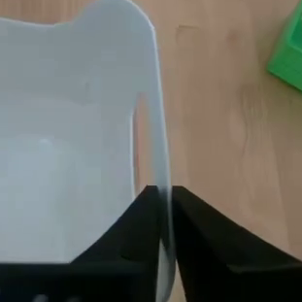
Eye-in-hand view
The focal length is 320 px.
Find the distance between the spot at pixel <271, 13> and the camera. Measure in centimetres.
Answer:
~36.6 centimetres
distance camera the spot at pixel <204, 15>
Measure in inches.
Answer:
~13.4 inches
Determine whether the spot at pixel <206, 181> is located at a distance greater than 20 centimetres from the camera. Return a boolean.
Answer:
true
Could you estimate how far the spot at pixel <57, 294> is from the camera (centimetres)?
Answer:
~3.5 centimetres
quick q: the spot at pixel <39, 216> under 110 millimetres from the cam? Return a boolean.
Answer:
false
